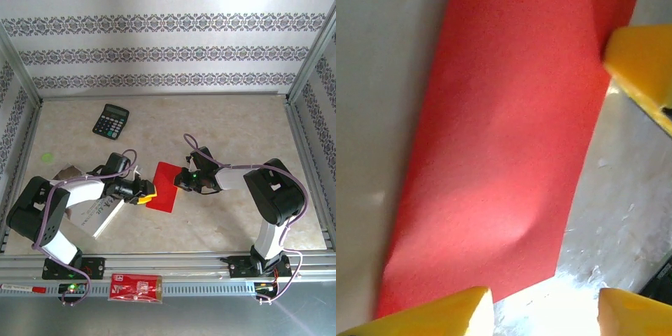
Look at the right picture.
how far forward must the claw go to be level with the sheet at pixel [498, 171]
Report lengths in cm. 4.0
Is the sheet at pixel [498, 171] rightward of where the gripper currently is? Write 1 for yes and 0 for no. 0
